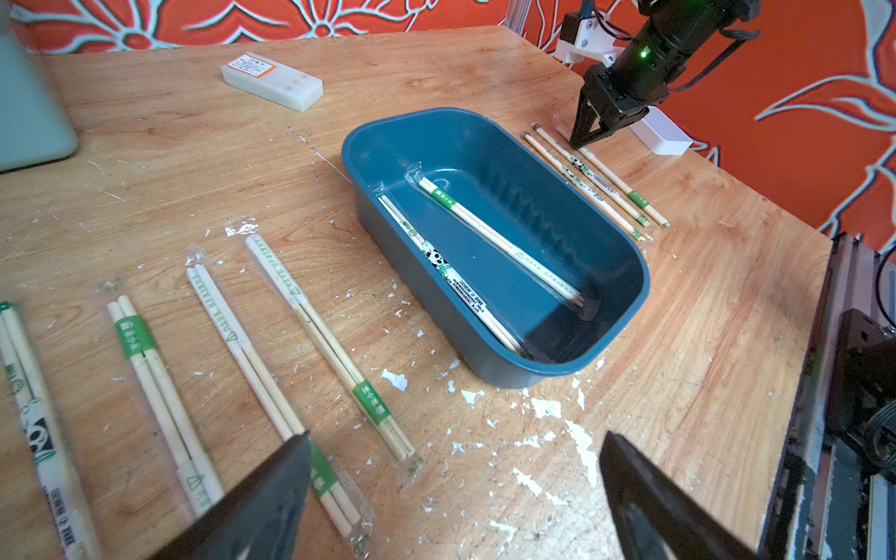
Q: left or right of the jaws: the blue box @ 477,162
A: The lateral correction needed for the blue box @ 477,162 is to the right.
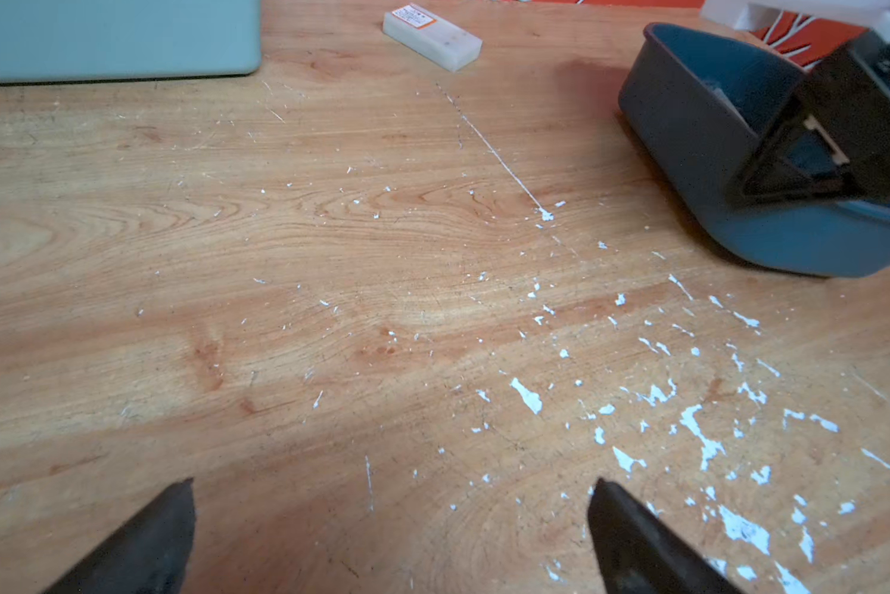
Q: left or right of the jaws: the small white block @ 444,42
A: The lateral correction needed for the small white block @ 444,42 is to the right.
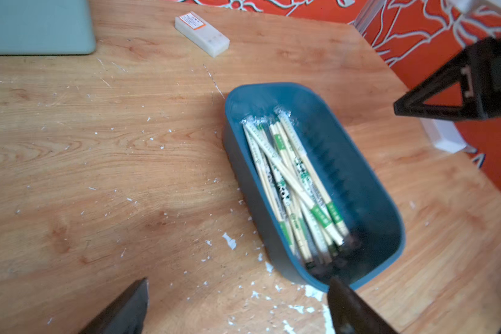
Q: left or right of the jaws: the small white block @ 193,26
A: The lateral correction needed for the small white block @ 193,26 is to the left.
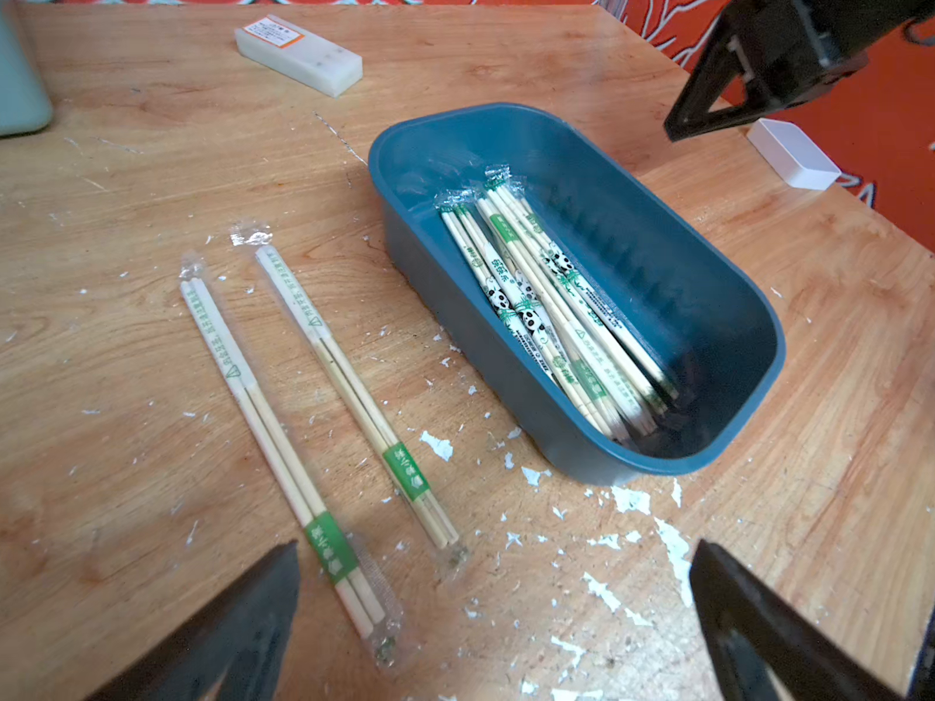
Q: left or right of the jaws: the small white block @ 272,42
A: The lateral correction needed for the small white block @ 272,42 is to the left.
